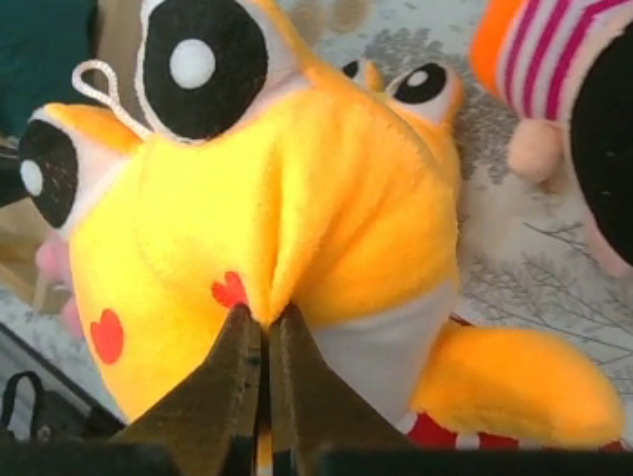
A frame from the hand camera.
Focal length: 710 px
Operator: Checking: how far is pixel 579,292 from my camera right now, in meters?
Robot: 0.356 meters
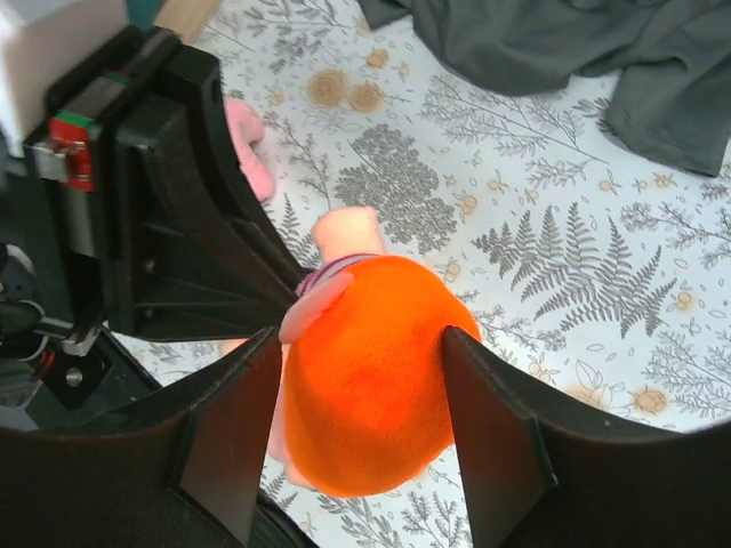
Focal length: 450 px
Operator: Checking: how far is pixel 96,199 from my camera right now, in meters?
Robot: 0.123 meters
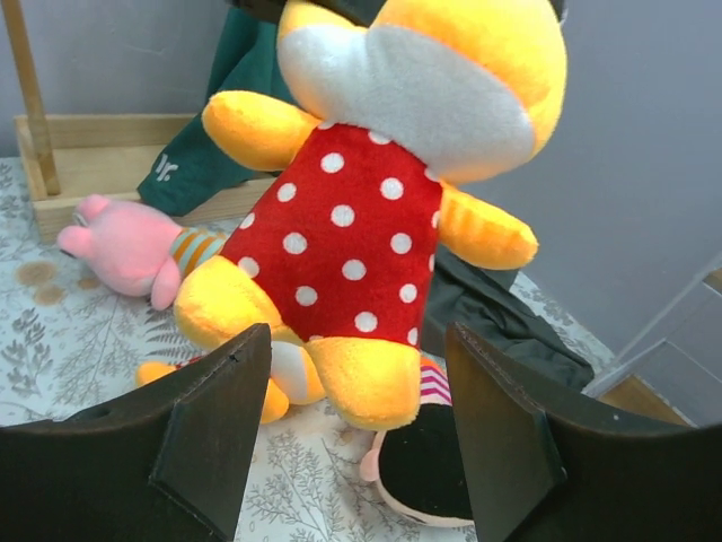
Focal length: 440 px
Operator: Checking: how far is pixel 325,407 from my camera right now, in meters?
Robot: 0.455 meters
